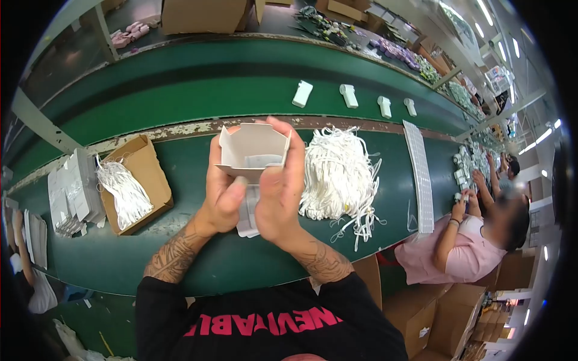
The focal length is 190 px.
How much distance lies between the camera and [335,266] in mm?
314

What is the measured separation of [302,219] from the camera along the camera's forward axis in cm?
45.4

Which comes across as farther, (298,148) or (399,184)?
(399,184)

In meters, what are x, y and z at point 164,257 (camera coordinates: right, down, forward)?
(-0.208, 0.126, 0.255)

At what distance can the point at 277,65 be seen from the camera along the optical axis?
707mm

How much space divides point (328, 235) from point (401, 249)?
719mm

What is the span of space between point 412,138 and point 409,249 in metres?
0.60

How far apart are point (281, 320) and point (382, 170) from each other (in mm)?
535

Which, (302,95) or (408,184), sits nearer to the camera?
(302,95)

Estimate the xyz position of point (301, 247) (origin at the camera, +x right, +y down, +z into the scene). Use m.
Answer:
(0.023, 0.088, 0.248)

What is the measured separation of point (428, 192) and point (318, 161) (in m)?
0.56

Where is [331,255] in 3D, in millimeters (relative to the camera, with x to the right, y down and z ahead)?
(85, 126, 310)

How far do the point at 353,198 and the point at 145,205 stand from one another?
50.7 centimetres

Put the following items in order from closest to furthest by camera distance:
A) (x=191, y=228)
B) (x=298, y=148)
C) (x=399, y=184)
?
1. (x=298, y=148)
2. (x=191, y=228)
3. (x=399, y=184)

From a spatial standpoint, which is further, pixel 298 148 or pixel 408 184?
pixel 408 184

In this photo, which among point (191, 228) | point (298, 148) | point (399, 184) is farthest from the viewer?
point (399, 184)

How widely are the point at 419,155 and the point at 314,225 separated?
57.2cm

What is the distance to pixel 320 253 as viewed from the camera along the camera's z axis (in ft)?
0.93

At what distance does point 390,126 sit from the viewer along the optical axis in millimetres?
630

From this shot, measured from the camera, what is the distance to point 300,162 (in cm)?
19.7

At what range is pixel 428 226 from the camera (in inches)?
22.08

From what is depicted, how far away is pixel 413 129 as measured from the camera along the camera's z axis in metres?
0.66

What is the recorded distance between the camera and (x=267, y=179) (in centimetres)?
16.1
